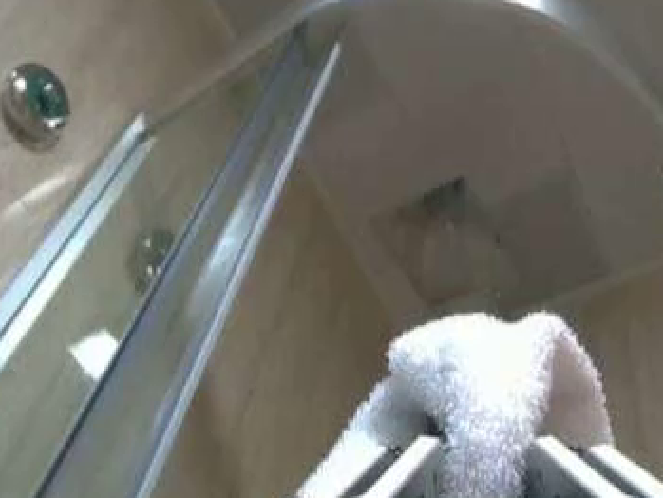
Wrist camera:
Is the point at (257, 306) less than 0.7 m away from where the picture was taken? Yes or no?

No

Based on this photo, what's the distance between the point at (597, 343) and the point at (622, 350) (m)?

Approx. 0.07 m

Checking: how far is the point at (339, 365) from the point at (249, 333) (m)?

Approx. 0.27 m

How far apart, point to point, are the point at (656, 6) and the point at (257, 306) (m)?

Approx. 0.91 m

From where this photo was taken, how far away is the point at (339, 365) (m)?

Approx. 1.50 m

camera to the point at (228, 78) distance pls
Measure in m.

Approx. 1.04 m

